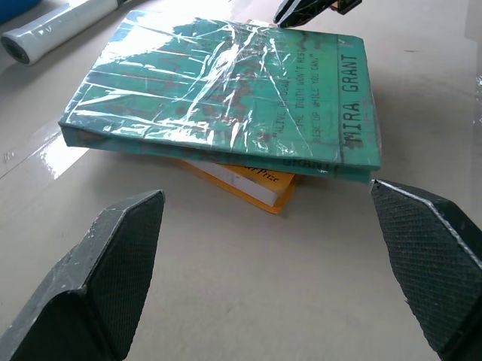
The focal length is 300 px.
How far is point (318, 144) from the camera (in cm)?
18.7
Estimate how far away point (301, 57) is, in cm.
23.7
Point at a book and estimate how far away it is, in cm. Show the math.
Position in the image: (253, 95)
Endpoints: (87, 76), (374, 110)
Size in the image = √((374 - 87)² + (110 - 76)²) = 289 px
True size ≈ 20.4 cm
Distance from the camera = focal length × true size / size in the image = 300 × 20.4 / 289 = 21.2 cm
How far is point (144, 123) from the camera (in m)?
0.189
